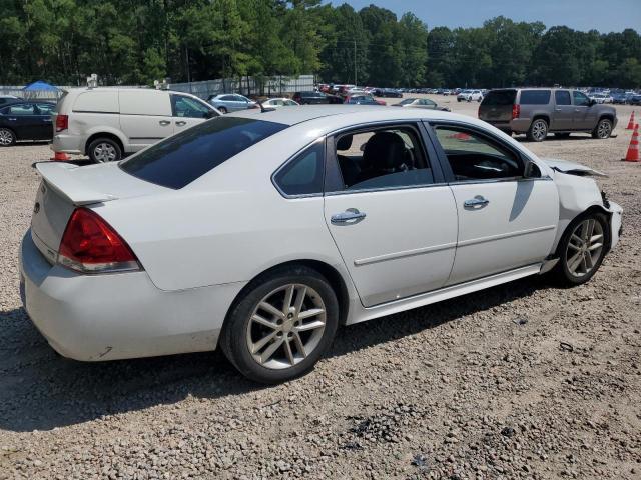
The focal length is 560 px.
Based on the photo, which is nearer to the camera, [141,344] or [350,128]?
[141,344]

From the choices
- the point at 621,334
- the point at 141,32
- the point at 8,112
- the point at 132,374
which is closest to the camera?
the point at 132,374

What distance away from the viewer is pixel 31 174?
36.5 ft

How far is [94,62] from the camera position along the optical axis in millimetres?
58469

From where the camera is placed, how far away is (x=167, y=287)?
2.77m

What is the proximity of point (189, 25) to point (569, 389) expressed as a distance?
2260 inches

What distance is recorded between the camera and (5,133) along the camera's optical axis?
56.1 feet

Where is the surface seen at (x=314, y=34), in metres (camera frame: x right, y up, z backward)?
(-0.66, 24.51, -66.75)

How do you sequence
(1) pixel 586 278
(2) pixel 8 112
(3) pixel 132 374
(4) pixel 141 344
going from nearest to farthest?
(4) pixel 141 344 → (3) pixel 132 374 → (1) pixel 586 278 → (2) pixel 8 112

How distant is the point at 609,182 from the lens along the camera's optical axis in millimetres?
10320

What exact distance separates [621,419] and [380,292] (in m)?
1.49

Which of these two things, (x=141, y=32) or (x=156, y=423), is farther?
(x=141, y=32)

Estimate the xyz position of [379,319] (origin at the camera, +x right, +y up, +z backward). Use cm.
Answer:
(44, -60, -425)

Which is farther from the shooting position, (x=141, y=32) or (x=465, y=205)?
(x=141, y=32)

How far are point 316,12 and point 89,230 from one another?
2869 inches

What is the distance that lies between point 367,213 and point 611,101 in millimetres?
80208

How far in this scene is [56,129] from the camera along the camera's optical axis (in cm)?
1117

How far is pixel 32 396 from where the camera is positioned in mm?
3117

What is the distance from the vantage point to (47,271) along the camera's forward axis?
2.83 meters

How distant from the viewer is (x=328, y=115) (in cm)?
359

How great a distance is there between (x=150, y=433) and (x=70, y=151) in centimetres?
986

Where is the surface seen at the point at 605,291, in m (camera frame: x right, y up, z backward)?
(2.44, -0.44, -4.81)

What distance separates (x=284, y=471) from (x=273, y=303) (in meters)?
0.94
